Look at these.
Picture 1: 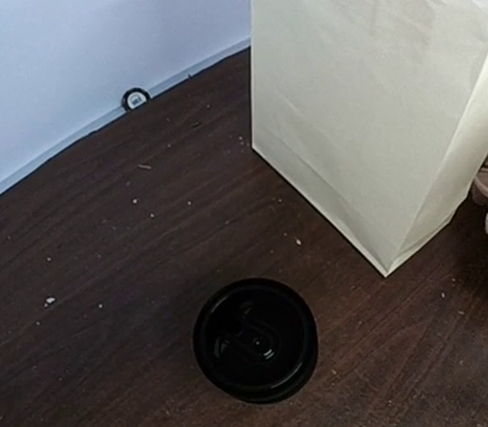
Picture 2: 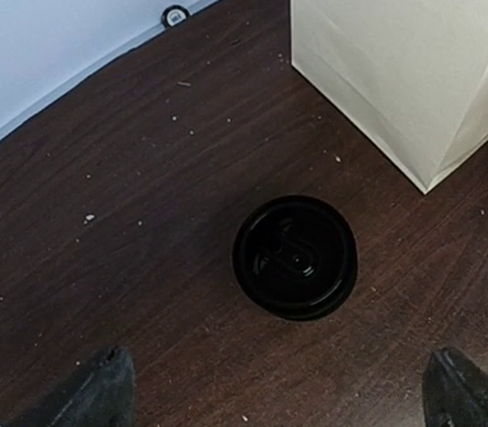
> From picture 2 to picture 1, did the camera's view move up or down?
Up
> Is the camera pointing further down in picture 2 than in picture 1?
Yes
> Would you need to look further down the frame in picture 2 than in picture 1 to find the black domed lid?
No
